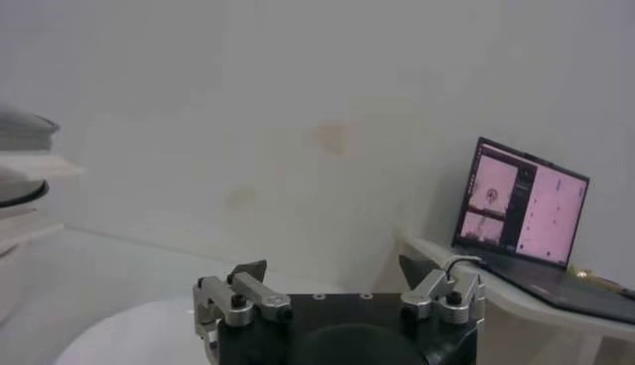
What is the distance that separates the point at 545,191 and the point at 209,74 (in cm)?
78.9

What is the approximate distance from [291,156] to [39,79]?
47.3cm

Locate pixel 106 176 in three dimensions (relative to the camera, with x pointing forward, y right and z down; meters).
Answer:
(0.644, -0.423, -0.020)

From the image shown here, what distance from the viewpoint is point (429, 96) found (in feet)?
2.492

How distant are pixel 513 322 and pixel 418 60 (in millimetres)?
568

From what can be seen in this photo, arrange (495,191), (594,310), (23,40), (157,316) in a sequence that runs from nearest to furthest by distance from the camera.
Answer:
(157,316) → (594,310) → (23,40) → (495,191)

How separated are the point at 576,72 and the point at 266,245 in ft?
2.870

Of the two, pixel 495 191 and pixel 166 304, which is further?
pixel 495 191

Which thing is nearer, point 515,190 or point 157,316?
point 157,316

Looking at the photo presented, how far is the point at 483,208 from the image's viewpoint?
714mm

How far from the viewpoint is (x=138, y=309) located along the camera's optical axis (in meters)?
0.409

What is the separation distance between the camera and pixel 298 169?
0.725 meters

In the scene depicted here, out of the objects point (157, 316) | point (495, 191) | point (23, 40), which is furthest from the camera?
point (495, 191)

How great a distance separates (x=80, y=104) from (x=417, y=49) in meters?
0.693

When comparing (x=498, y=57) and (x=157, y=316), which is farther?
(x=498, y=57)

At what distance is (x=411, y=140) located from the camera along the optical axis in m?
0.766

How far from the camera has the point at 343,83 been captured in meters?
0.720

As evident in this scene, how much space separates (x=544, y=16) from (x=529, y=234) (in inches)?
20.65

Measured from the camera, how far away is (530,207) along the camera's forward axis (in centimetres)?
75.1

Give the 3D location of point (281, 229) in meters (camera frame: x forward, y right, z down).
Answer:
(0.734, -0.089, 0.096)

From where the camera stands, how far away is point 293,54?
0.692 meters

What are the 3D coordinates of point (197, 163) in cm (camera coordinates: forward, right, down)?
(67.9, -25.5, -4.8)

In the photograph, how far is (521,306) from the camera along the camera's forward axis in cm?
45.0
